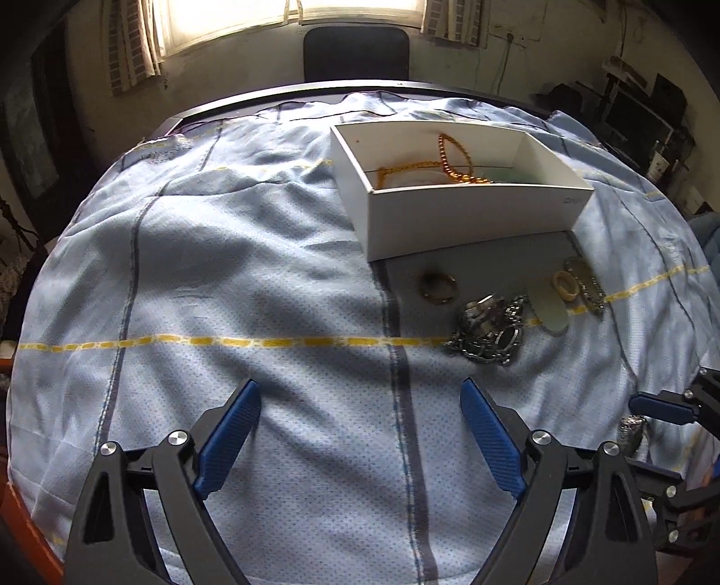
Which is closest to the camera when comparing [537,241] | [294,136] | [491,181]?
[537,241]

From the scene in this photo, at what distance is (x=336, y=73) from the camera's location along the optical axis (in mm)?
805

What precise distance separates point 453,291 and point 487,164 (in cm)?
15.9

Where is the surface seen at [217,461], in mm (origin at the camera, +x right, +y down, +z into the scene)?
(-44, 47, 66)

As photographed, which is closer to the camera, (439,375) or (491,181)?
(439,375)

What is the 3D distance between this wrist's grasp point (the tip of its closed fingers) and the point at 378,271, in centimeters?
5.9

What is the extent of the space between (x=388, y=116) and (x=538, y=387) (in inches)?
13.03

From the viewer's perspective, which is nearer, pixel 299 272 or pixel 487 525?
pixel 487 525

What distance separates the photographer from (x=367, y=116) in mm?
282

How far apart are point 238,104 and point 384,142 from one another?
1.189ft

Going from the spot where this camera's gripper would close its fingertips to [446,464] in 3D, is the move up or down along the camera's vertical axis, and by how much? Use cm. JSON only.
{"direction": "down", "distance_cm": 3.2}

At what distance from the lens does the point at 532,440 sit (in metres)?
0.066

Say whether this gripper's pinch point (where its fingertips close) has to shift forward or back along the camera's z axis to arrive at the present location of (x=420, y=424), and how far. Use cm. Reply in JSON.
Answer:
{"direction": "back", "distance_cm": 2.2}

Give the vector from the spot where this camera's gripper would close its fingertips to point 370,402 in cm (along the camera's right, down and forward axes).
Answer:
(0.4, 0.7, -1.7)

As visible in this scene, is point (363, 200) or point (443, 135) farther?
point (443, 135)

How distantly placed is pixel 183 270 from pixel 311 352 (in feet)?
0.307

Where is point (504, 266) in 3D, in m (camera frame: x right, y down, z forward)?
(0.089, -0.025, 0.155)

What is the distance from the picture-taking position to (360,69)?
80.2 centimetres

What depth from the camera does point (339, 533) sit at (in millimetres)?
83

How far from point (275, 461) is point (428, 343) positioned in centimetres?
8.7

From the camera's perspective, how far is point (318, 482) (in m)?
0.094

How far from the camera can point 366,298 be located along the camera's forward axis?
0.444 feet

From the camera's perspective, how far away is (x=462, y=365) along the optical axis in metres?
0.122

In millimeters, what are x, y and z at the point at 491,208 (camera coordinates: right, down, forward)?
(74, -56, 138)

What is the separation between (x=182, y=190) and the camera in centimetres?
17.0

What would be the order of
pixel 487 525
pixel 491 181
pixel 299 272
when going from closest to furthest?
pixel 487 525 → pixel 299 272 → pixel 491 181

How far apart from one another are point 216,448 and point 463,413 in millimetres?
99
